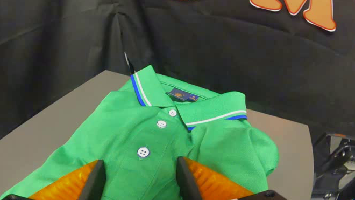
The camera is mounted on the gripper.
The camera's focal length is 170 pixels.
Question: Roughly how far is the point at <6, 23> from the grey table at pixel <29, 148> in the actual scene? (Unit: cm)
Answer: 58.6 cm

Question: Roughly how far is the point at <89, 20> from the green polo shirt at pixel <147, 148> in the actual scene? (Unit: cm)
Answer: 80.3 cm

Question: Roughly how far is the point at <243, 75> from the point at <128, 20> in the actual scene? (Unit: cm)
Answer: 66.8 cm

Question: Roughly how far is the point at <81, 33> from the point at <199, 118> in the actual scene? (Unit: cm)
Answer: 75.7 cm

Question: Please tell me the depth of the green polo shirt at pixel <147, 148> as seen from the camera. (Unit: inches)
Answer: 6.1 in

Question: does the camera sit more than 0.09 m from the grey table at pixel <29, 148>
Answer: yes

